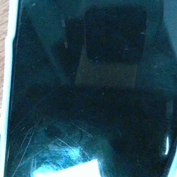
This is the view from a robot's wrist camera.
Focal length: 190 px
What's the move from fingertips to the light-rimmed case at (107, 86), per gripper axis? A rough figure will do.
The fingertips need to go 1 cm to the right, 4 cm up and 0 cm back.

